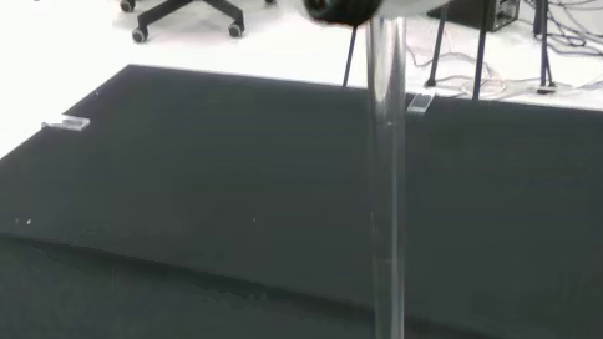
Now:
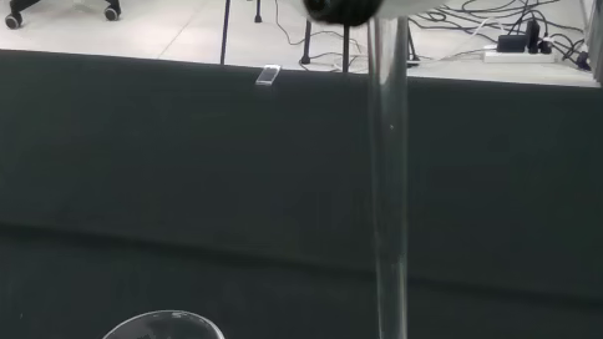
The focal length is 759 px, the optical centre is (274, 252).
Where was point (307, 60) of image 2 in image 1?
[432, 83]
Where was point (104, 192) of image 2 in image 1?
[237, 228]
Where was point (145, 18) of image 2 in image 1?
[268, 36]
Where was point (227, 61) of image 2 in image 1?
[349, 83]
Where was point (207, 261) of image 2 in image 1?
[355, 319]
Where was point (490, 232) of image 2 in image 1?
out of view
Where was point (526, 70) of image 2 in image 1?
out of view
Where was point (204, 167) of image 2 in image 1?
[350, 206]
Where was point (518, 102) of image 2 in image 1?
out of view
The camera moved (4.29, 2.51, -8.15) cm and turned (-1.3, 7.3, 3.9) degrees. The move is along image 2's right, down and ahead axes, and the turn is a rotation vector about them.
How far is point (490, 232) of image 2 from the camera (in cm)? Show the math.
In image 1: out of view, so can't triangulate
Depth by eye ~ 60.1 cm
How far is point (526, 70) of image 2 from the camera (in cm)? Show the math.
In image 1: out of view, so can't triangulate
Depth by eye ~ 248.2 cm
